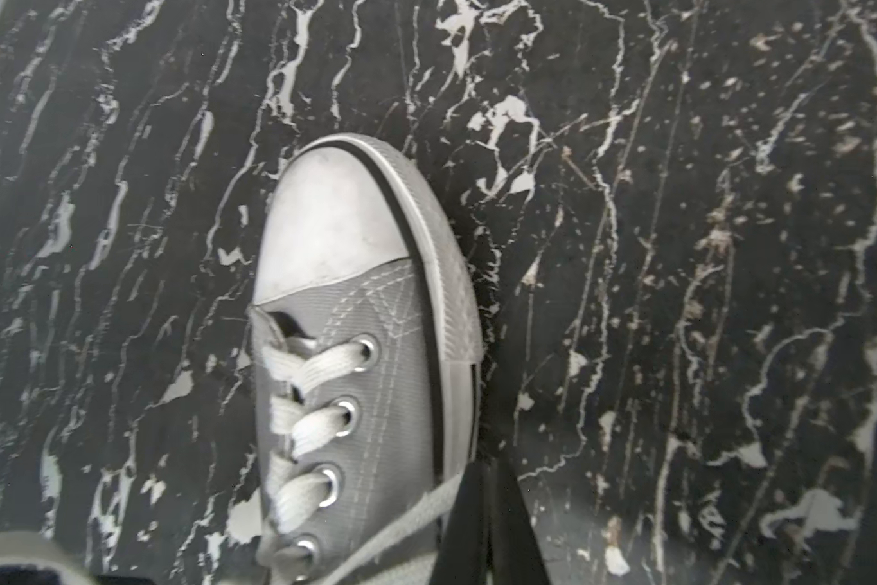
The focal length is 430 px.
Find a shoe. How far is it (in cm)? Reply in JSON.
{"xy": [361, 313], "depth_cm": 12.9}
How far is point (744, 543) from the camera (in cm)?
8.2
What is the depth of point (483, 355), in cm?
14.9
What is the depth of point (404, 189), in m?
0.144
